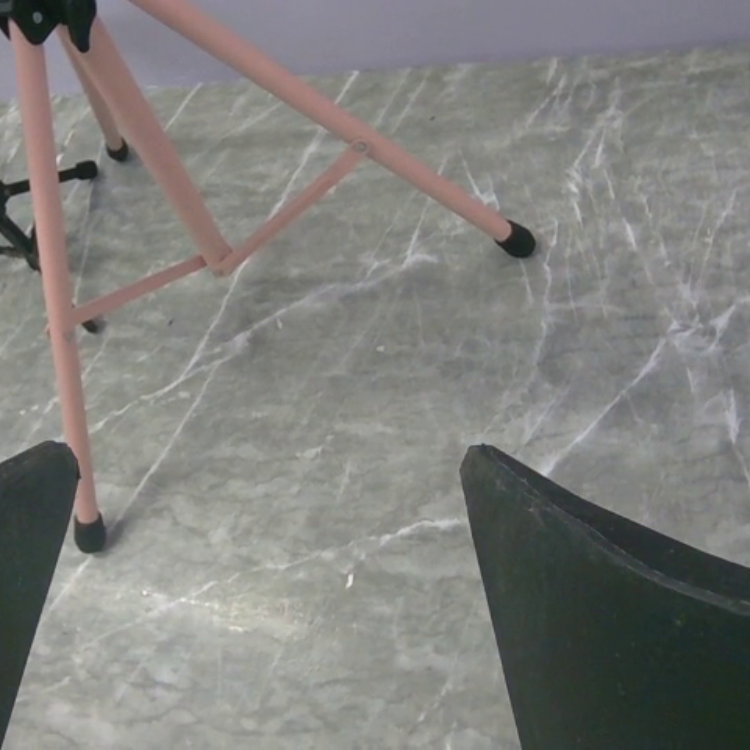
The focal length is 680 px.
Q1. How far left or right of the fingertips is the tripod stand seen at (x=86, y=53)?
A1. 90 mm to the left

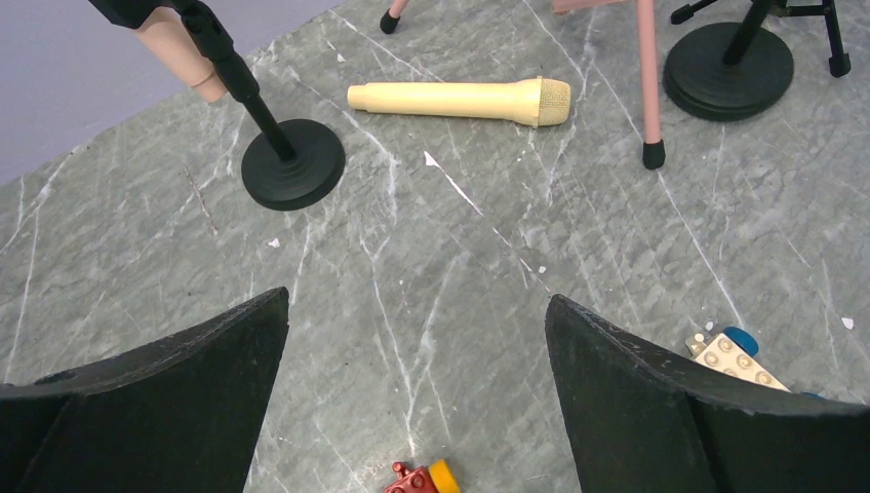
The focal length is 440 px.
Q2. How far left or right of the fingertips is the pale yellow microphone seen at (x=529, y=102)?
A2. 96 mm to the right

